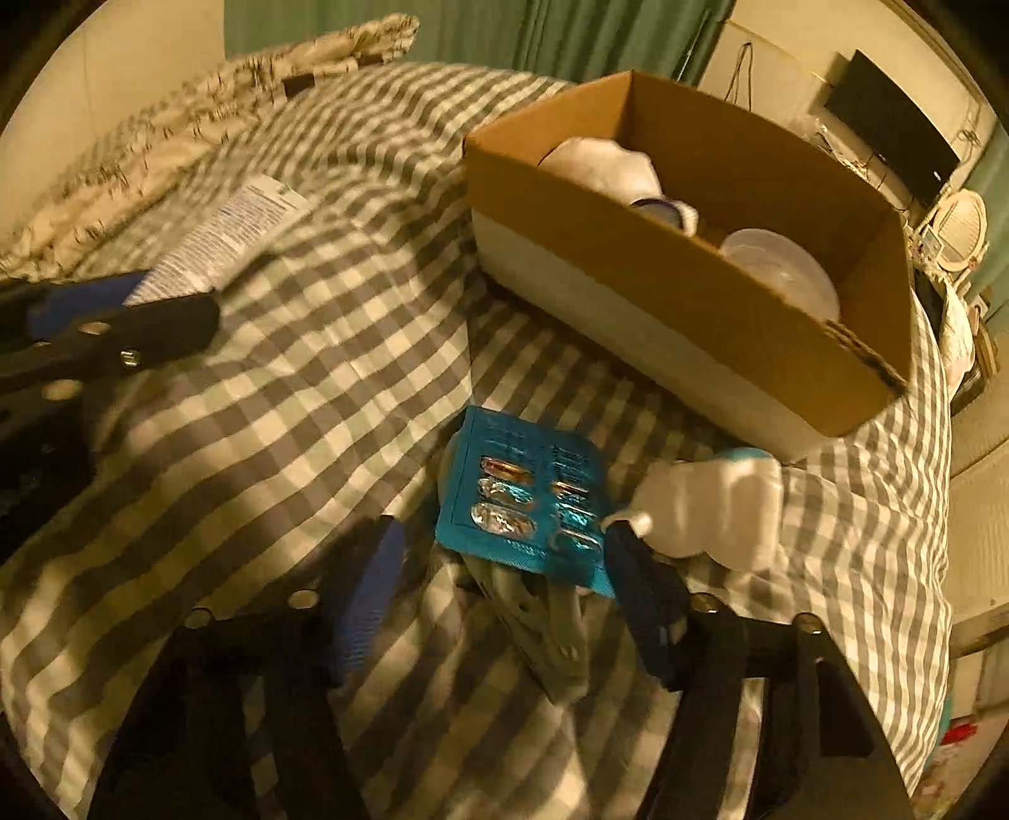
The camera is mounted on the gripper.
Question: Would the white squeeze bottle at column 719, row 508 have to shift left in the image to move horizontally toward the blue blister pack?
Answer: Yes

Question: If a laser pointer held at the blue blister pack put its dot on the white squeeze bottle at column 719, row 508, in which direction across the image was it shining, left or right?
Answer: Right

